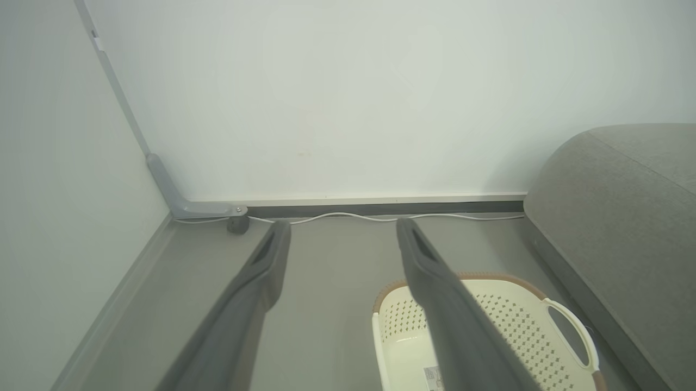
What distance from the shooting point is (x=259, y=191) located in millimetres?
799

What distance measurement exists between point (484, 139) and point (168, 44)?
0.784 m

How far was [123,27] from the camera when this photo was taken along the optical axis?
1.668ft

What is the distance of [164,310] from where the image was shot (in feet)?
1.956

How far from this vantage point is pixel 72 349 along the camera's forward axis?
1.451ft

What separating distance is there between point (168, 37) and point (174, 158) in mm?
305

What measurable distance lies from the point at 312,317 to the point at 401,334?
0.635ft

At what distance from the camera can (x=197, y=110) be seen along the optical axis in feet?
2.071

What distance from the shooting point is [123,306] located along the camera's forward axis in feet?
1.916

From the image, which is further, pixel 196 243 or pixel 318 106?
pixel 196 243

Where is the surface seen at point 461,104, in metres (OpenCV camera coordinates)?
(0.273, -0.250, 0.644)

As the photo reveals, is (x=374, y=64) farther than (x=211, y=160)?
No

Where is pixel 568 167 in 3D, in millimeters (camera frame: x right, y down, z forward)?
(466, -82, 549)

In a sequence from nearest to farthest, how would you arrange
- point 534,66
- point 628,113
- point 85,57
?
point 85,57 < point 534,66 < point 628,113

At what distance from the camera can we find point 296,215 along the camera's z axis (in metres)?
0.850

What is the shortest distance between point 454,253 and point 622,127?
17.90 inches

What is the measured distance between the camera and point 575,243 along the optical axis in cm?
52.3

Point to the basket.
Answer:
[565,320]
